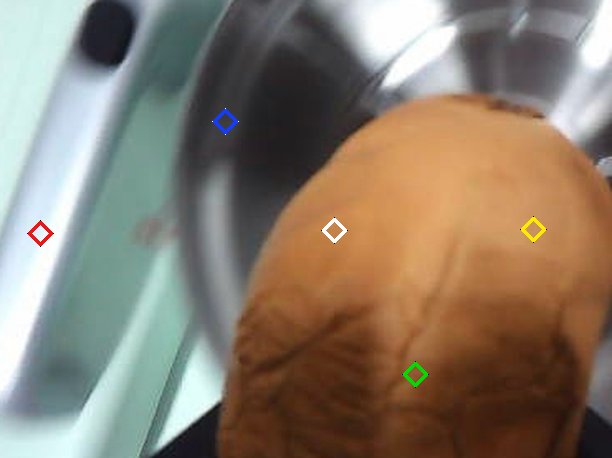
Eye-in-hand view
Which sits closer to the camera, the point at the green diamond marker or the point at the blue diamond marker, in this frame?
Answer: The point at the green diamond marker
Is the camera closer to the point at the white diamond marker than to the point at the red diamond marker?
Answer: Yep
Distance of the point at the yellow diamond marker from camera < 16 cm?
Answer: Yep
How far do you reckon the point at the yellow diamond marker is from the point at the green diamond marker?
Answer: 2.2 cm
